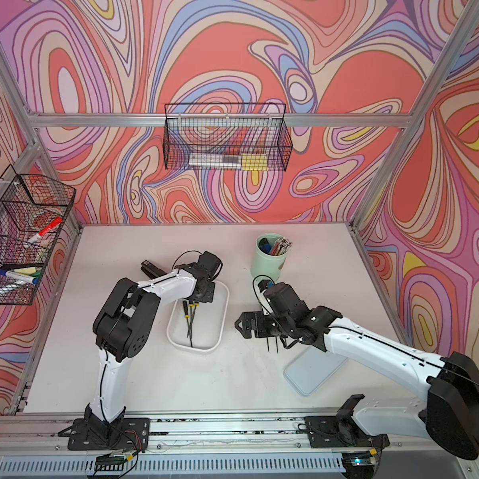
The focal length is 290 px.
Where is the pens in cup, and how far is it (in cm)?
(282, 244), 91.8 cm
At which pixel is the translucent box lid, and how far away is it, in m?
(307, 373), 0.828 m
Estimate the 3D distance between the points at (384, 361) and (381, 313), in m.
0.58
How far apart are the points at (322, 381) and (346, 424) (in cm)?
15.8
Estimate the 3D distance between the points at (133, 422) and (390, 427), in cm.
58.6
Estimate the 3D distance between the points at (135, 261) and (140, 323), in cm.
59.1
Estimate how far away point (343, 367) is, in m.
0.85
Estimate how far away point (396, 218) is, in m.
1.02
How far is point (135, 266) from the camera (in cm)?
109.4
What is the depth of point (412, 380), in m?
0.45
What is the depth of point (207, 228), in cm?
123.2
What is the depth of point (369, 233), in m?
1.19
